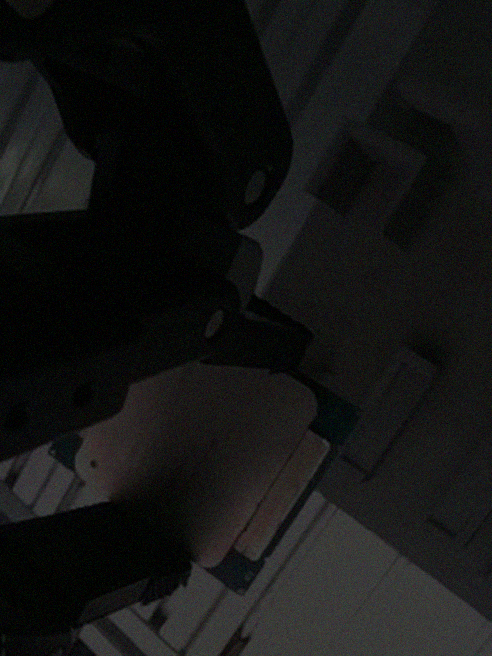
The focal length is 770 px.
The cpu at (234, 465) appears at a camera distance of 149 millimetres.
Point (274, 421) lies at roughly 146 millimetres from the camera.
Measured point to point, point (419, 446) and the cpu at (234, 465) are 190 millimetres apart.
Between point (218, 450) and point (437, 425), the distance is 192 millimetres.
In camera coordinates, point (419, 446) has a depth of 322 millimetres.
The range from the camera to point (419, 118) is 342 millimetres.
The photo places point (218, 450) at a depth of 150 millimetres.
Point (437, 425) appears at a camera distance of 321 millimetres.
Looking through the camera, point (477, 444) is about 313 millimetres away.
